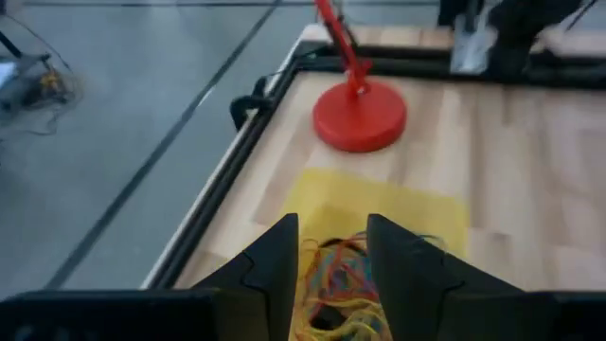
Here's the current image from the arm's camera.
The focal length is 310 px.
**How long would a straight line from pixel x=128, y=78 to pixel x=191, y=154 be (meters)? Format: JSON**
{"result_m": 1.25}

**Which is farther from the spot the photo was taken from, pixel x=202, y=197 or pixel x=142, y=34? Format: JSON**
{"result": "pixel x=142, y=34"}

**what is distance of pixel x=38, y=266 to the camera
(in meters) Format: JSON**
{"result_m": 1.53}

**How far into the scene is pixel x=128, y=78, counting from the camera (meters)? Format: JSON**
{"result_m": 2.55}

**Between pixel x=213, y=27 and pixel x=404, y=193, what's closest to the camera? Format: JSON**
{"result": "pixel x=404, y=193"}

